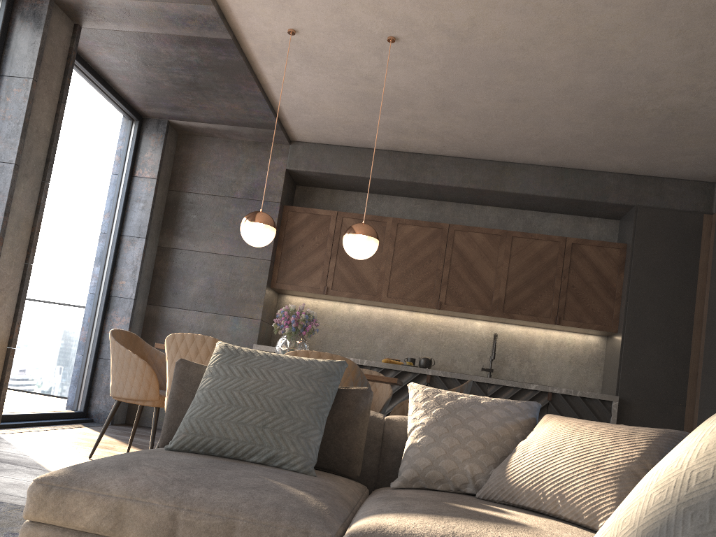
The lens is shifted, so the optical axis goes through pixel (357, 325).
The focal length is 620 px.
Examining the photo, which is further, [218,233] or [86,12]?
[218,233]

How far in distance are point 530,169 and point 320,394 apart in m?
4.52

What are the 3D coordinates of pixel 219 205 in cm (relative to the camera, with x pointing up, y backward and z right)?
(121, -627, -141)

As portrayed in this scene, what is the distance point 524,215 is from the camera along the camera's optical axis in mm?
6394

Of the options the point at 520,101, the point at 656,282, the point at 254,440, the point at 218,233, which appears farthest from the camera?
the point at 218,233

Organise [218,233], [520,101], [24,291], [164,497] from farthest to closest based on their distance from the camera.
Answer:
[218,233]
[520,101]
[24,291]
[164,497]

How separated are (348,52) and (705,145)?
301cm

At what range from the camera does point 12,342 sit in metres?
4.28

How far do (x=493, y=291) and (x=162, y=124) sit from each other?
143 inches

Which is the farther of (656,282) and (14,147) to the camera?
(656,282)

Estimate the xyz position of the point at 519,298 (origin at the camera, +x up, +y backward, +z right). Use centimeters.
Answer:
(25, -596, 156)

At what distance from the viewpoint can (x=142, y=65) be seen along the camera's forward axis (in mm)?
5019

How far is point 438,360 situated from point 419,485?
4.27 metres

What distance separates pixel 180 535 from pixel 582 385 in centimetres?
531

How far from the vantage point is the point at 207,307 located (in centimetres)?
615

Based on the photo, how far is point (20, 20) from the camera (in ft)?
13.8

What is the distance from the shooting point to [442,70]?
4507mm

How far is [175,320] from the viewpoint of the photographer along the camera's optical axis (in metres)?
6.17

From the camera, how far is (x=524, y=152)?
5.70 m

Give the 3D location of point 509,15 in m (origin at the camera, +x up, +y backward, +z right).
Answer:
(1.89, -3.76, 0.92)

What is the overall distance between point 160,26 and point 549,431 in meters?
3.97

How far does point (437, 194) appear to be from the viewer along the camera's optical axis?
6.33 m

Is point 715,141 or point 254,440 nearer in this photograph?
point 254,440
